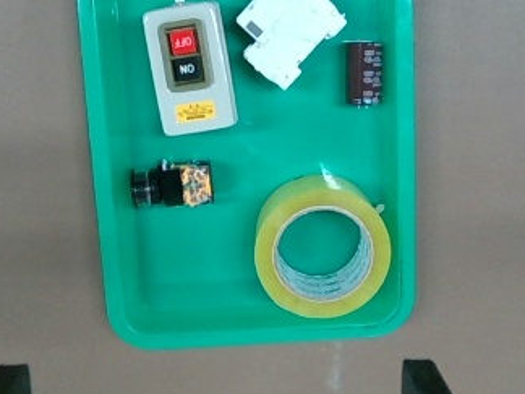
Q1. How far must the jaws travel forward to reach the level of the tape roll located at [328, 295] (inches)? Leave out the unit.
A1. 13.7

Q2. Does the tape roll located at [328, 295] lie on the left-hand or right-hand side of the gripper?
A2. right

